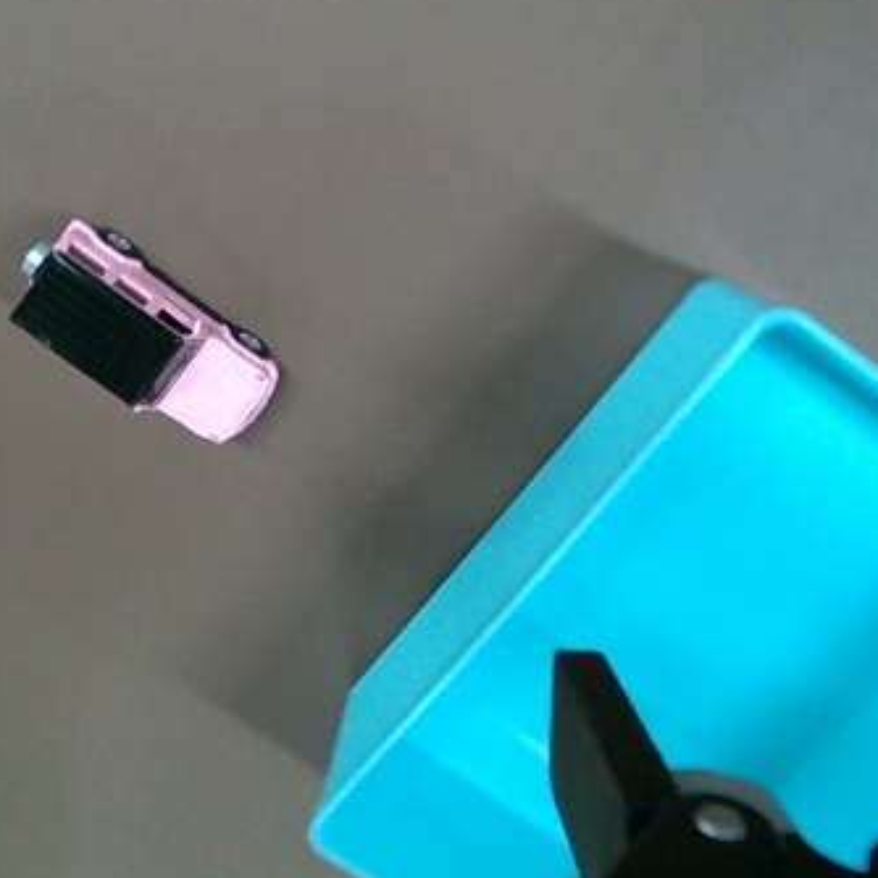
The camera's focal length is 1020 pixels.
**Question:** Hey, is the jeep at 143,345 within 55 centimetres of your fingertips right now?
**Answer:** yes

